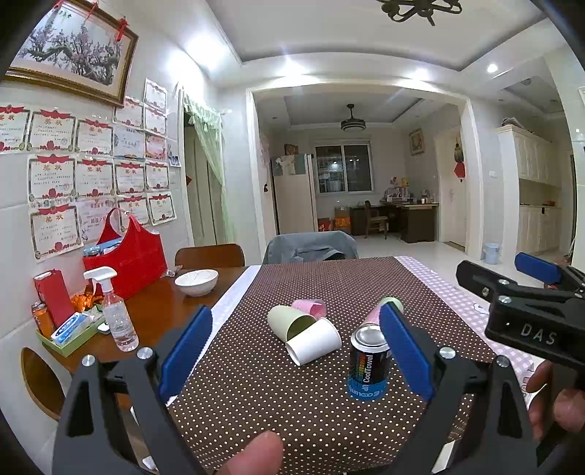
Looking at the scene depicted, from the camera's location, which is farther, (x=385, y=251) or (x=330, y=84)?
(x=385, y=251)

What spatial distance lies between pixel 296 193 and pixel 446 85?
9.951ft

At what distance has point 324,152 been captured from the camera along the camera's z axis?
4635mm

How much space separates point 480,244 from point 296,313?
10.404 ft

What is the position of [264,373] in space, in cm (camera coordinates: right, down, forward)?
(-5.2, 23.3, 35.8)

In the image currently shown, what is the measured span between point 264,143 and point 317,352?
3.570m

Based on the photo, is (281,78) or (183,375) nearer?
(183,375)

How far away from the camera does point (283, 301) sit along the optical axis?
651mm

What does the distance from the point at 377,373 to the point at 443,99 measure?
3396mm

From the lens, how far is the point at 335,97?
2943mm

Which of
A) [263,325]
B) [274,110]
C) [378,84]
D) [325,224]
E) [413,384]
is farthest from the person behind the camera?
[325,224]

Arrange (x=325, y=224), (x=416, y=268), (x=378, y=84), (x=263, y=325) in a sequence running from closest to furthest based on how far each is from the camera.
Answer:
(x=263, y=325) → (x=416, y=268) → (x=378, y=84) → (x=325, y=224)

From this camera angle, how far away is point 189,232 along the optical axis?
5.429 ft

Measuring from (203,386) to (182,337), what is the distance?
1.088ft

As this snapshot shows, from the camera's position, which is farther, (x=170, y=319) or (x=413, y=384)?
(x=170, y=319)

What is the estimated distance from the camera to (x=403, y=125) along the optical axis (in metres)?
3.814

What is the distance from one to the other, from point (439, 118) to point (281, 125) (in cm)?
299.2

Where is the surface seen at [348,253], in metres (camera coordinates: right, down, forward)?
(0.293, 0.049, 1.171)

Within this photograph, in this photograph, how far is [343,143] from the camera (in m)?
4.527

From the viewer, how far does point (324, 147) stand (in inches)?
181.29

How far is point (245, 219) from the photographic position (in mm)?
2534

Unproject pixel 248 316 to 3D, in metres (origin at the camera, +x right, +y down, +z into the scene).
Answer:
(-0.120, 0.194, 0.572)

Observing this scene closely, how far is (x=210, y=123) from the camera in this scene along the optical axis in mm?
1952
